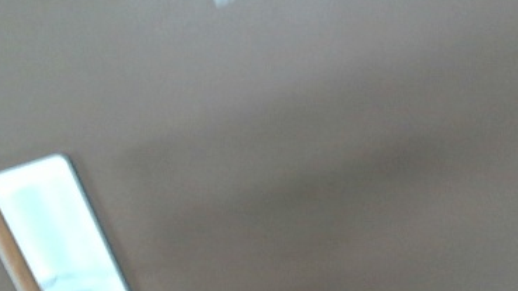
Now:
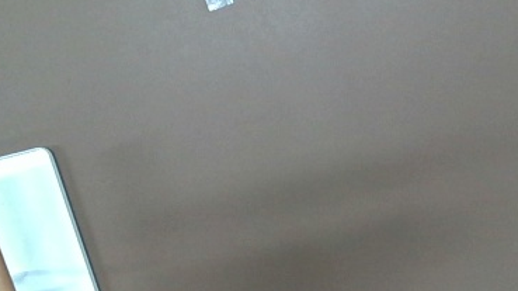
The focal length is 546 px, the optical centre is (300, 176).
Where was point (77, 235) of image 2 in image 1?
[103, 238]
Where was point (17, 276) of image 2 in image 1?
[48, 281]
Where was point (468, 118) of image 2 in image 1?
[491, 97]
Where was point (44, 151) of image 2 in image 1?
[61, 157]
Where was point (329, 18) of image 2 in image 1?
[341, 3]
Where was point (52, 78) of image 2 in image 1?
[61, 84]
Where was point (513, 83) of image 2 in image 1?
out of view
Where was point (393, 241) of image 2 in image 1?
[418, 225]
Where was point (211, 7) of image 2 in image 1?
out of view
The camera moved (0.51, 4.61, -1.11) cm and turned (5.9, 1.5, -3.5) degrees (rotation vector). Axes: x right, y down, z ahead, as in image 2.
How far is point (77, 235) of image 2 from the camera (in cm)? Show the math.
Match in image 1: (103, 238)
Lens distortion: small
Without the rotation = (103, 238) rotated by (-5.9, -1.5, 3.5) degrees = (78, 284)
Shift in y = 284 - 235 = 49 px
Pixels from centre = 284 - 176 = 108 px
Depth = (focal length × move down - pixels from centre × move ahead) / shift = (546 × 4.61 - 108 × (-1.11)) / 49 = (2517.06 - (-119.88)) / 49 = 2636.94 / 49 = 53.8 cm
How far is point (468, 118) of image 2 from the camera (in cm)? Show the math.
Match in image 1: (491, 97)
Lens distortion: small
Without the rotation = (491, 97) rotated by (-5.9, -1.5, 3.5) degrees = (476, 165)
Shift in y = 165 - 118 = 47 px
Pixels from centre = 165 - 176 = -11 px
Depth = (focal length × move down - pixels from centre × move ahead) / shift = (546 × 4.61 - (-11) × (-1.11)) / 47 = (2517.06 - 12.21) / 47 = 2504.85 / 47 = 53.3 cm
